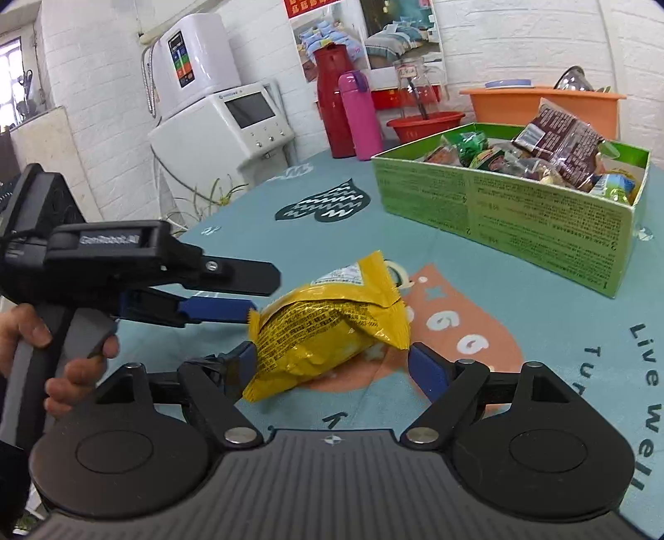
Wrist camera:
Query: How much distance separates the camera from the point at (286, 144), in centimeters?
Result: roughly 91.7 cm
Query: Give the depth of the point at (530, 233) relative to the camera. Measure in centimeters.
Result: roughly 19.6 cm
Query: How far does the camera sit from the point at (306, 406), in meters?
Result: roughly 0.163 m
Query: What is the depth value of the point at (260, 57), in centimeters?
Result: roughly 77.5 cm
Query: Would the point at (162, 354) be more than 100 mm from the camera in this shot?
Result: yes
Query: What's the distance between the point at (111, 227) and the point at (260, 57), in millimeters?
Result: roughly 934 mm
